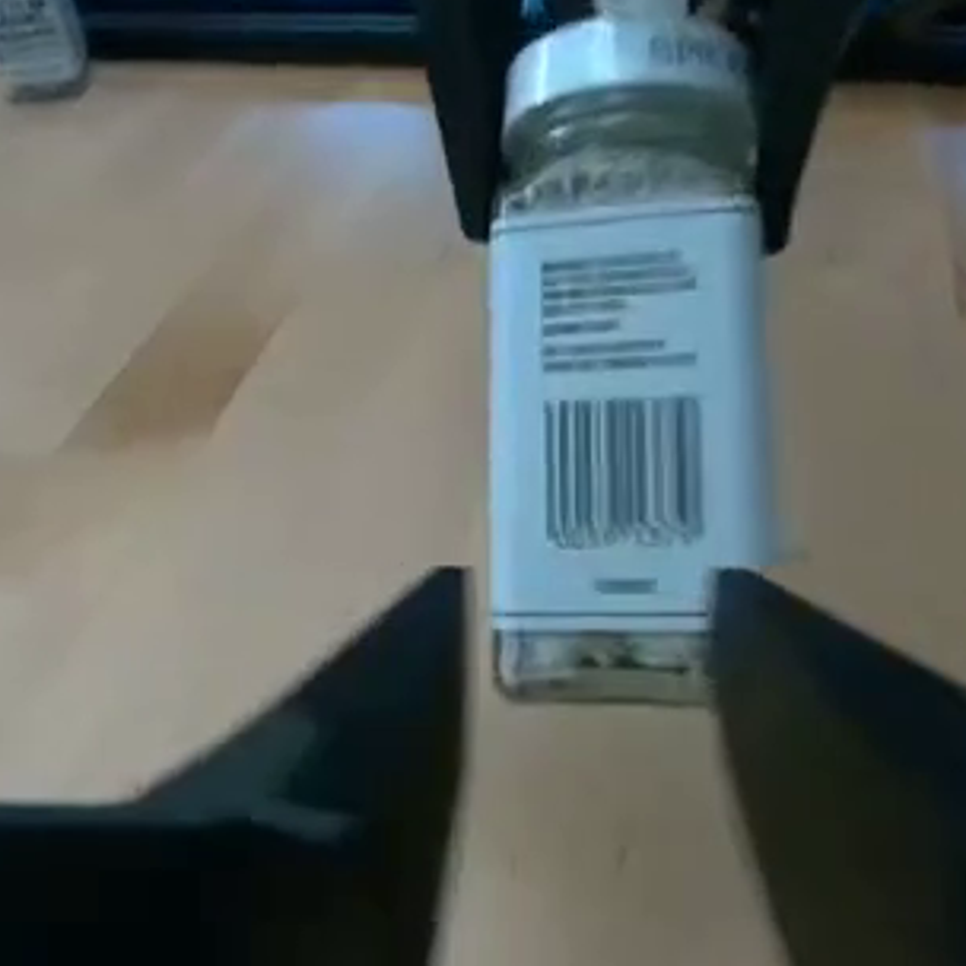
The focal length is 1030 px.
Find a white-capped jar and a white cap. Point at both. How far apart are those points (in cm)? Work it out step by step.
White-capped jar: at (627, 312), depth ≈ 15.2 cm
White cap: at (598, 55), depth ≈ 16.2 cm
Gap across the image ≈ 4.2 cm
Depth gap = 16.2 - 15.2 = 1.0 cm
Straight-line distance = √(gap across the image² + depth gap²) = √(4.2² + 1.0²) = 4.3 cm
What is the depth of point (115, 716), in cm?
25.7
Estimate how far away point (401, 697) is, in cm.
7.4
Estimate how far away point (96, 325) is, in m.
0.389
